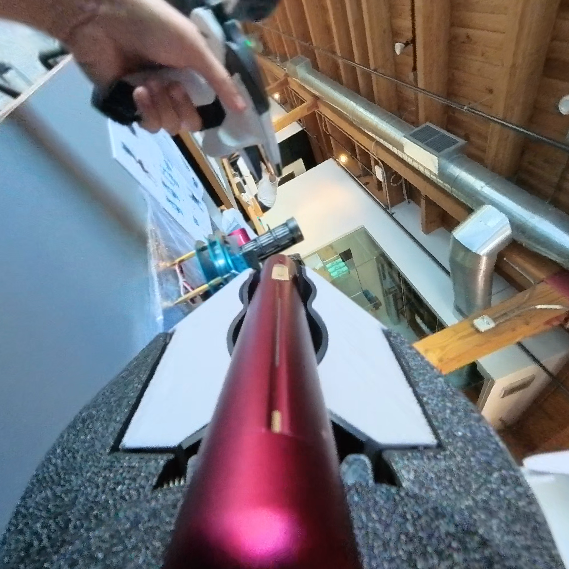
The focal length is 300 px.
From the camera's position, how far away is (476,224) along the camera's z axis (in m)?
2.943

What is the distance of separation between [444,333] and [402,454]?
9.959ft

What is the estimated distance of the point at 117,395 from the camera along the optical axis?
0.235ft

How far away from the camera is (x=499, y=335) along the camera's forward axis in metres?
2.536

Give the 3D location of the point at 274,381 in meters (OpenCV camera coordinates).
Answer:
(-0.002, 0.021, 0.062)

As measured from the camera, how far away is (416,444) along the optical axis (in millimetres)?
61

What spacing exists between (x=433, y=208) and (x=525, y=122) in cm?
208.9

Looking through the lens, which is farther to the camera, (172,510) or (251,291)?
(251,291)

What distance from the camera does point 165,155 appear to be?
0.601 metres

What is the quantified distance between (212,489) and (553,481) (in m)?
0.469

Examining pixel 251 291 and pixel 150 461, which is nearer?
pixel 150 461

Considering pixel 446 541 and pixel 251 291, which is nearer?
pixel 446 541

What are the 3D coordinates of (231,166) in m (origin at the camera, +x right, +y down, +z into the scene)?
(-0.390, -0.835, 2.218)

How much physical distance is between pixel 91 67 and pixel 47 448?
280 millimetres

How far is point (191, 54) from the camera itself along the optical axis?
0.264 metres

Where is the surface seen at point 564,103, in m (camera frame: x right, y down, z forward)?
(2.103, -1.343, 2.367)

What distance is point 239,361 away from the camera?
73mm

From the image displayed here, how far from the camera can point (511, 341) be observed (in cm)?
260.3

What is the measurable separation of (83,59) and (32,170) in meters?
0.100

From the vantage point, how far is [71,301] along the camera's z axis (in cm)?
19.4

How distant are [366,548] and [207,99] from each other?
13.76 inches
